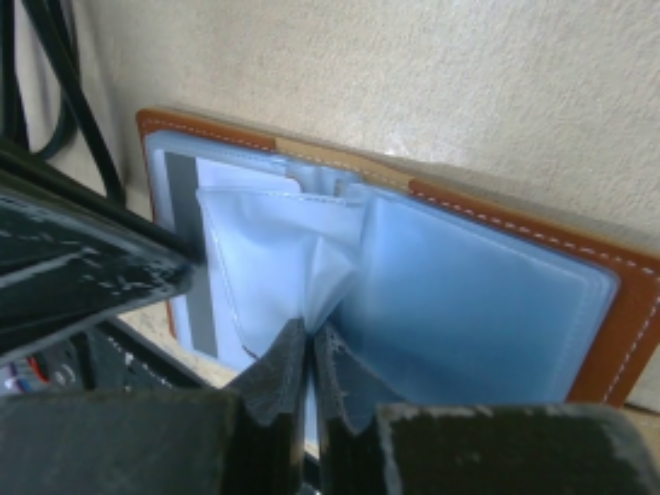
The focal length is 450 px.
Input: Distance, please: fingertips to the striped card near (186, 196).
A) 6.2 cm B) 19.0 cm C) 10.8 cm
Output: A) 6.2 cm
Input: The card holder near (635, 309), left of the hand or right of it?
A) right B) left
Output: A) right
